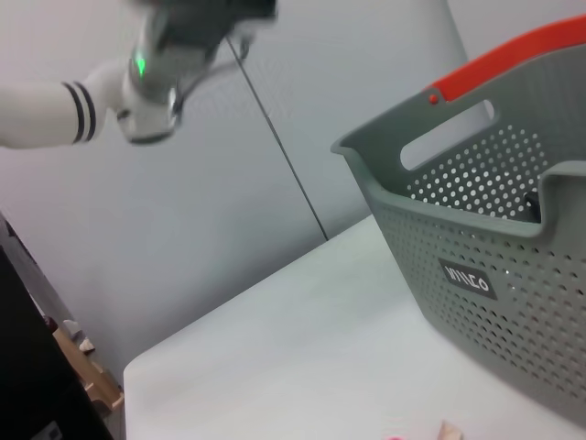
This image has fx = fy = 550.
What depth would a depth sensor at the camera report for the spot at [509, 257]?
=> Depth: 302 millimeters.
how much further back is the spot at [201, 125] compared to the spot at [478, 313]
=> Roughly 455 millimeters.
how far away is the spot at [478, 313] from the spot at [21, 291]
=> Approximately 609 millimeters.
